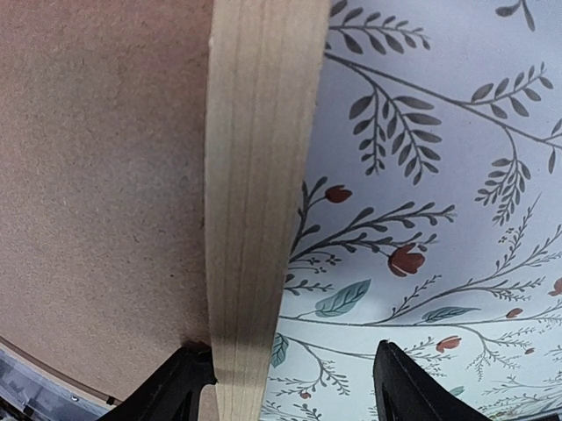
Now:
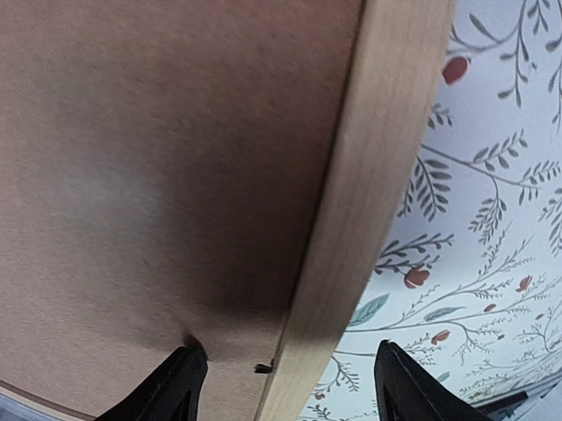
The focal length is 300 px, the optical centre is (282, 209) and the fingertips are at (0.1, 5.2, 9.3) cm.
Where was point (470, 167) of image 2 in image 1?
[468, 109]
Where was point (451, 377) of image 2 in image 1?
[466, 392]
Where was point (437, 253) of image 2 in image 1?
[433, 230]
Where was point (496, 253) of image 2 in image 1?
[520, 240]
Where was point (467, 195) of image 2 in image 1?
[469, 150]
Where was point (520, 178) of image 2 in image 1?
[547, 133]
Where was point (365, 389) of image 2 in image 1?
[358, 394]
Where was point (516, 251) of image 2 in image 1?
[549, 239]
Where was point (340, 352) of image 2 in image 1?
[319, 347]
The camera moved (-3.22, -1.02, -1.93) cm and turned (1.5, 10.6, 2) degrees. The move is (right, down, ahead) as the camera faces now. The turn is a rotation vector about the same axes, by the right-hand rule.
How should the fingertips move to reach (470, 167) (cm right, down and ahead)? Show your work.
Match in image 1: (468, 109)
Lens distortion: too large to triangulate
Depth ≈ 9.0 cm
Right of the camera ≈ 6.6 cm
Down from the camera ≈ -1.5 cm
From the fingertips = (right, down, depth) − fingertips = (6.6, -1.5, 9.0) − (0.1, 5.2, 9.3) = (6.5, -6.7, -0.3) cm
Is that point where the fingertips would close? no
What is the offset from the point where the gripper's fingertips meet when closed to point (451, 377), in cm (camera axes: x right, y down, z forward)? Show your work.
Match in image 1: (466, 392)
Lens distortion: noticeable, but triangulation still works here
With the camera's turn undone = (466, 392) rotated by (-1.5, -10.6, -2) degrees = (404, 381)
Parallax in x = 404 − 451 = -47 px
Pixels from centre = 404 − 282 = 122 px
Depth = (focal length × move right − pixels from centre × move ahead) / parallax = (300 × (-3.22) − 122 × (-1.93)) / (-47) = (-966 − (-235.46)) / (-47) = -730.54 / (-47) = 15.5 cm
Right of the camera ≈ 11.2 cm
Down from the camera ≈ 11.2 cm
From the fingertips = (right, down, depth) − fingertips = (11.2, 11.2, 15.5) − (0.1, 5.2, 9.3) = (11.1, 6.0, 6.2) cm
Is that point where the fingertips would close? no
